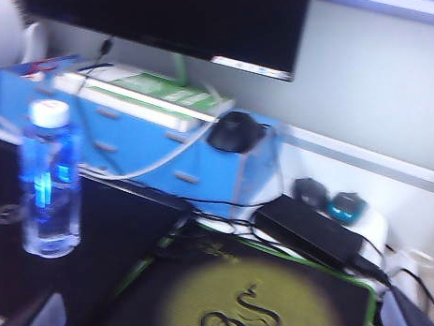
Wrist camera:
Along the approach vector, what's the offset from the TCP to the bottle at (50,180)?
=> Approx. 29.2 centimeters.
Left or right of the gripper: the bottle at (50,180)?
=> Left, as far as I can tell.
